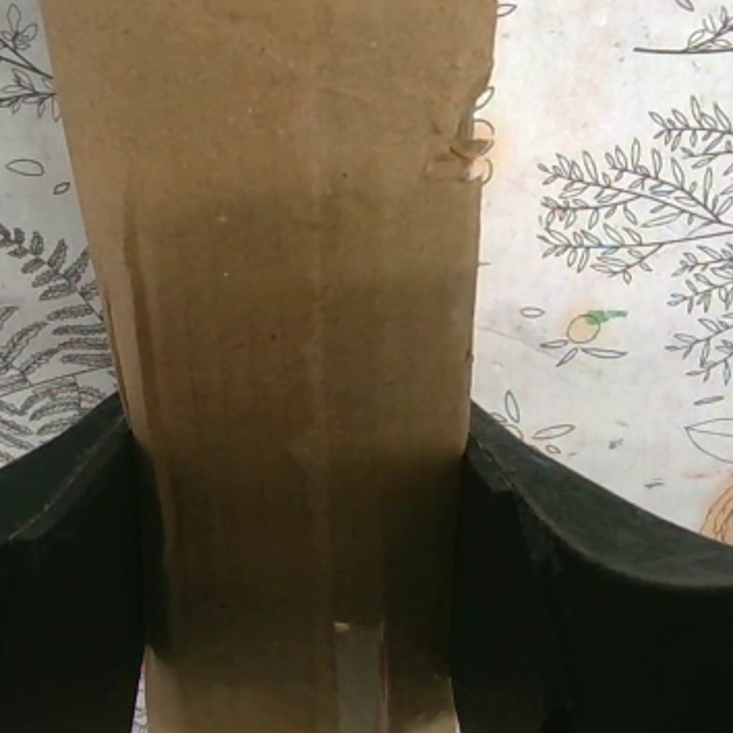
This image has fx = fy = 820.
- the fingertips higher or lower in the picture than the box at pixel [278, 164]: lower
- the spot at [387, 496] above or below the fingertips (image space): below
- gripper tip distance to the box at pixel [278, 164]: 6.3 centimeters
